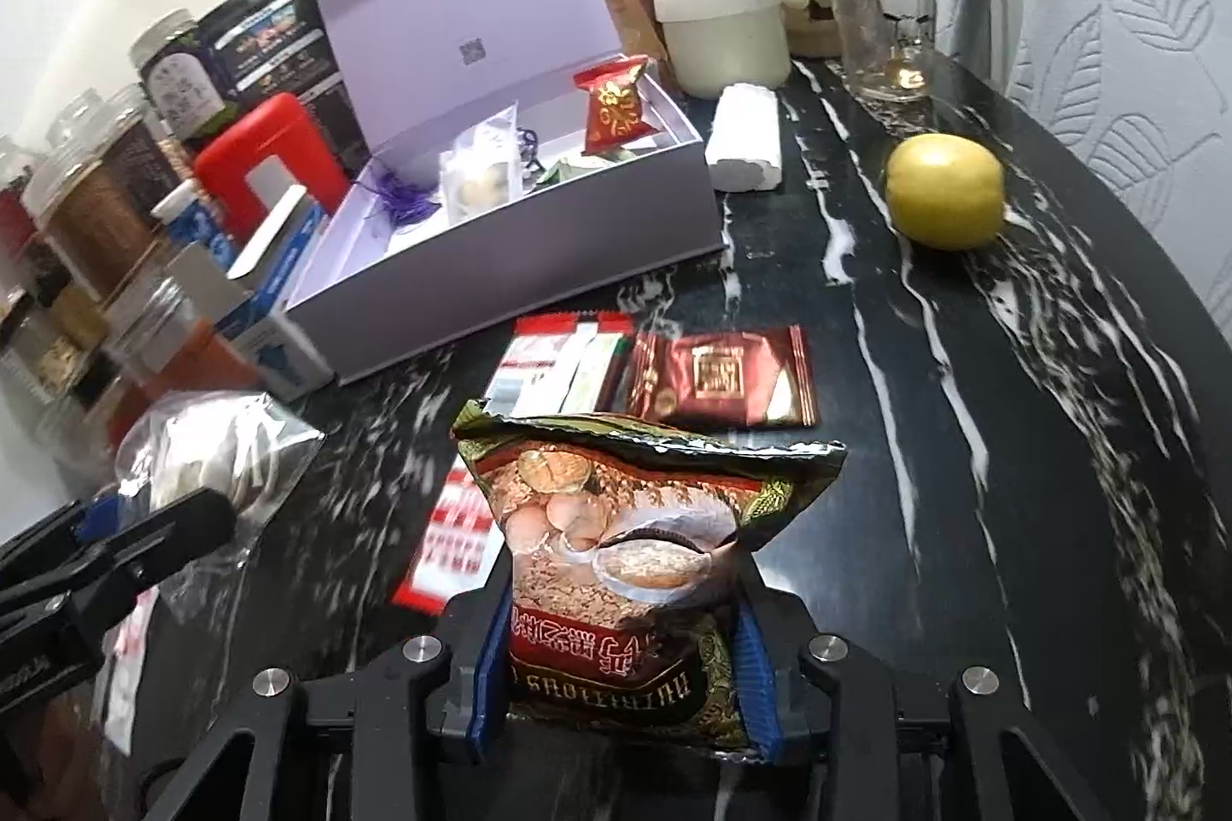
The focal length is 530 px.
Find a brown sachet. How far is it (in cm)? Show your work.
Position in the image: (732, 377)
Edges: (631, 380), (810, 375)
Span in the image = √((810 − 631)² + (380 − 375)²) = 179 px
Real span ≈ 6.5 cm
Depth = focal length × real span ÷ span in the image = 530 × 6.5 ÷ 179 = 19.2 cm
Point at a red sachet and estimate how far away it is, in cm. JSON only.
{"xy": [615, 96], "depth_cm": 28.8}
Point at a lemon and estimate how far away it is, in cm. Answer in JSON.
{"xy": [946, 193], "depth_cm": 17.2}
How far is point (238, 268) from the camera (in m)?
0.215
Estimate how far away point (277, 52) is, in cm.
29.7
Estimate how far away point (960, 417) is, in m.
0.156
